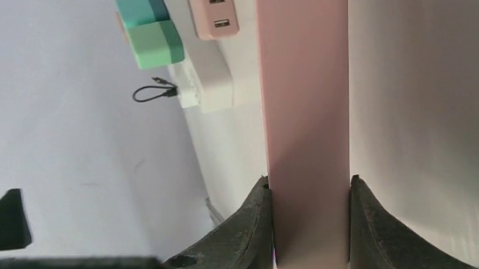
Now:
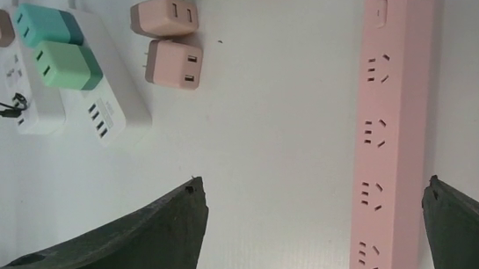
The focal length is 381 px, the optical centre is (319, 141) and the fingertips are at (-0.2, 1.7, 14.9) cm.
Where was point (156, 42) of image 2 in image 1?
out of view
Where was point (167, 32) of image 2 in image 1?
out of view
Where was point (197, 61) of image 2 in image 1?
out of view
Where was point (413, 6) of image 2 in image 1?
out of view
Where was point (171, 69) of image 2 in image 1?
[203, 20]
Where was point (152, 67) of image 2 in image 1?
[194, 22]
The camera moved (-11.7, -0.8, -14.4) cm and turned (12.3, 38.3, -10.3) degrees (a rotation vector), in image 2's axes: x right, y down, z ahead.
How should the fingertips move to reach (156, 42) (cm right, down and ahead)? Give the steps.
Match in image 1: out of view, so can't triangulate
Depth ≈ 34.7 cm
Right of the camera ≈ -15.0 cm
Down from the camera ≈ -9.1 cm
Offset = (right, down, depth) − fingertips = (-15.0, -9.1, 34.7) − (-0.2, 1.7, 14.9) = (-14.8, -10.8, 19.8) cm
If I closed now, would that point be between the fingertips? no
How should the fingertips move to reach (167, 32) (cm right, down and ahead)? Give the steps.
Match in image 1: out of view, so can't triangulate
Depth ≈ 34.5 cm
Right of the camera ≈ -13.9 cm
Down from the camera ≈ -10.0 cm
Offset = (right, down, depth) − fingertips = (-13.9, -10.0, 34.5) − (-0.2, 1.7, 14.9) = (-13.7, -11.7, 19.6) cm
If I closed now, would that point be between the fingertips? no
